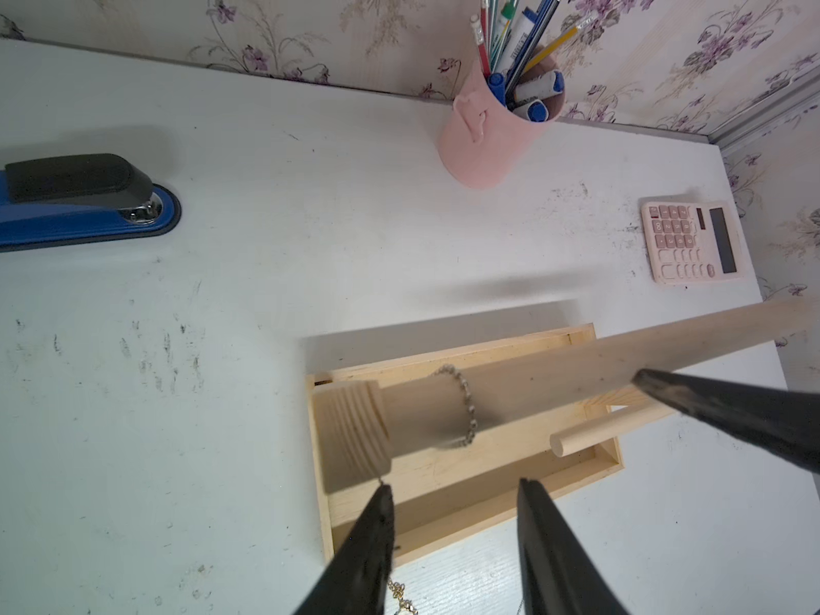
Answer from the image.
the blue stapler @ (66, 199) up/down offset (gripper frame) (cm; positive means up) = 4.3
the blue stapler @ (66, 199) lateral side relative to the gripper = left
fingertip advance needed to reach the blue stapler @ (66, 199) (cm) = 16.7
